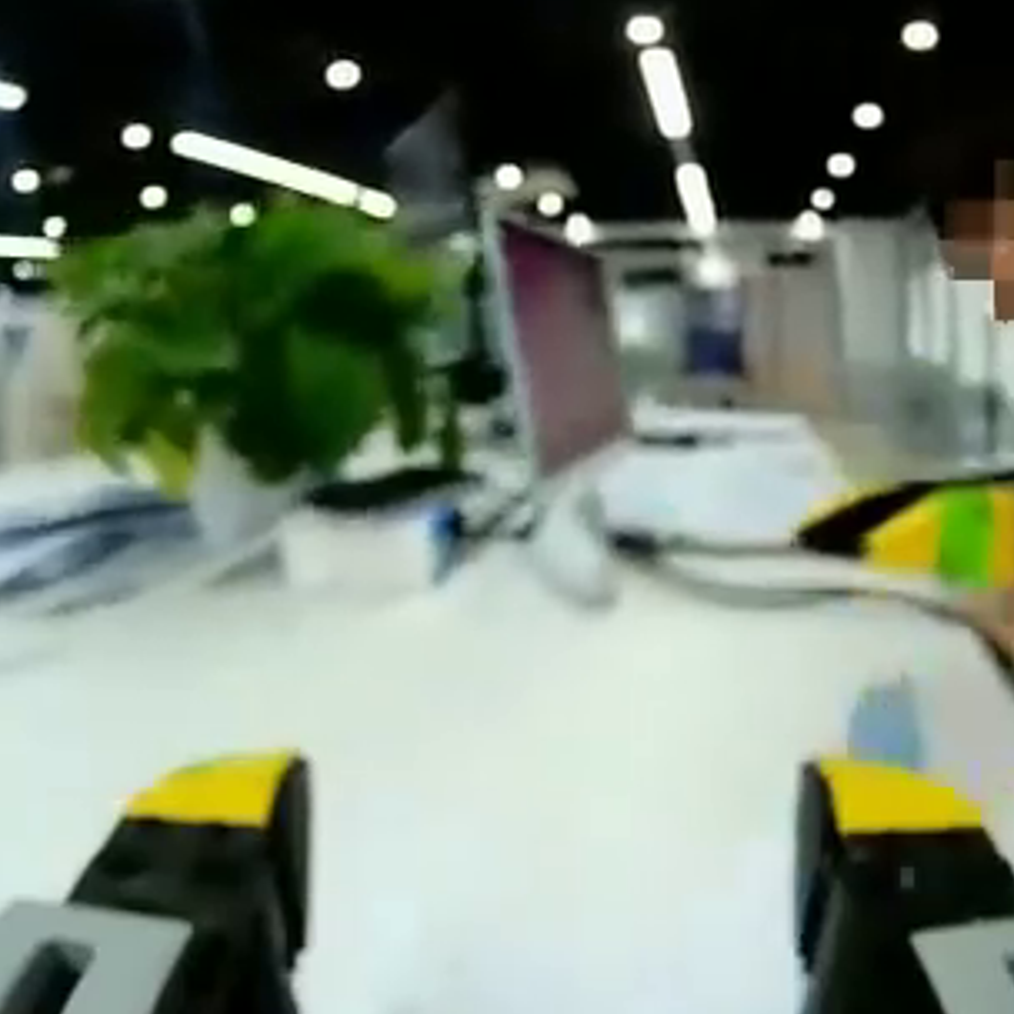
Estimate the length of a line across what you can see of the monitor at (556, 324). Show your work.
Real size ≈ 21.0 cm
Edges: (540, 232), (581, 459)
Size in pixels = √((581 − 540)² + (459 − 232)²) = 231 px
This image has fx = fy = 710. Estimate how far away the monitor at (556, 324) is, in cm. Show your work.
Depth = focal length × real size ÷ size in pixels = 710 × 21.0 ÷ 231 = 64.5 cm
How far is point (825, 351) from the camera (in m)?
5.413
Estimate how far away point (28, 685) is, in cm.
25.8
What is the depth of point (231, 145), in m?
4.462
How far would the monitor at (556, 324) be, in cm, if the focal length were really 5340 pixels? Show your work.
Depth = focal length × real size ÷ size in pixels = 5340 × 21.0 ÷ 231 = 485.5 cm
